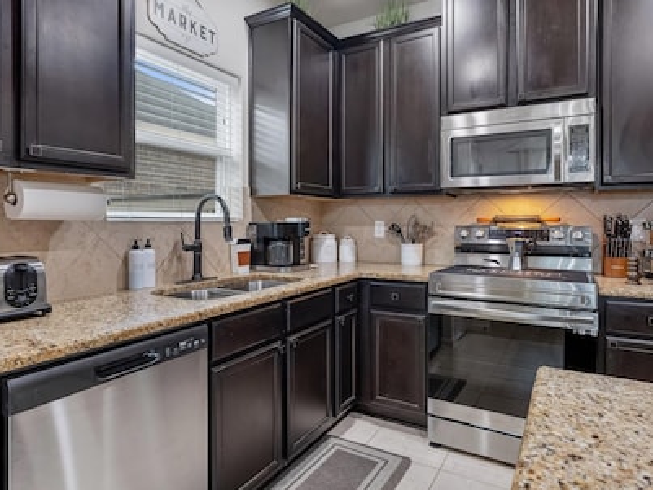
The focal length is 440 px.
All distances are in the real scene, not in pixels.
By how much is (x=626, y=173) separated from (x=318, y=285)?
5.78 ft

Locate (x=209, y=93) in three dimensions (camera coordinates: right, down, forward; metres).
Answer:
(-0.71, -0.93, 2.60)

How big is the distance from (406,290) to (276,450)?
3.63 feet

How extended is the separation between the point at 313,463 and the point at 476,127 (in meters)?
2.11

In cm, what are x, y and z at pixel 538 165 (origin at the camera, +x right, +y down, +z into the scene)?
(121, -47, 250)

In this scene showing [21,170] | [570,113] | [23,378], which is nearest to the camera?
[23,378]

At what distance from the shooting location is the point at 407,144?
2.97m

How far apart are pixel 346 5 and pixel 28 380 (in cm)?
316

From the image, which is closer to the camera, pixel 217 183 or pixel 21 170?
pixel 21 170

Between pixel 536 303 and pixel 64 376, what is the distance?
80.9 inches

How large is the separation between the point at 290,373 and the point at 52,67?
63.8 inches

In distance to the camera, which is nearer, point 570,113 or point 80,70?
point 80,70

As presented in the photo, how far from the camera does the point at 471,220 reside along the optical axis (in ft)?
10.0

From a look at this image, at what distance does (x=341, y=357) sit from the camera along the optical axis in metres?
2.63

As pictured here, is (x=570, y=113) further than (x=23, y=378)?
Yes

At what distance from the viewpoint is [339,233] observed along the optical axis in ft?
11.9

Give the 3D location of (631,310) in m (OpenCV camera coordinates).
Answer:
(1.43, 0.30, 2.10)

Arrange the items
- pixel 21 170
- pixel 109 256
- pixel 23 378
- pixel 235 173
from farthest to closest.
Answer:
pixel 235 173 → pixel 109 256 → pixel 21 170 → pixel 23 378

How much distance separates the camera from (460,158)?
2.71 metres

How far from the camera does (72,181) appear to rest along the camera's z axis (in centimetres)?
185

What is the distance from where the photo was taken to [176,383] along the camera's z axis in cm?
155

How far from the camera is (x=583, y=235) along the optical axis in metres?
2.68

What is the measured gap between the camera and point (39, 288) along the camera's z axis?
149 centimetres
